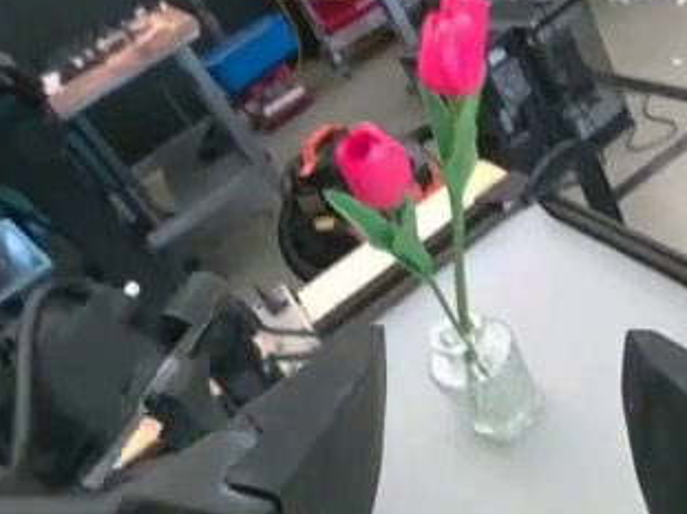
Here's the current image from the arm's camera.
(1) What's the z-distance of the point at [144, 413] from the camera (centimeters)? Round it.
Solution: 35
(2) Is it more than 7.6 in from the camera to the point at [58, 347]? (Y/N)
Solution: Y
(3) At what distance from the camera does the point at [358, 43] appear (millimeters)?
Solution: 4569
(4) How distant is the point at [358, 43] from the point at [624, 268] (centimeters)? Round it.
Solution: 418
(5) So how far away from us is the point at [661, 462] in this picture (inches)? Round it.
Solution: 3
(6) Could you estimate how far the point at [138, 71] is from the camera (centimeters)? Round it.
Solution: 258
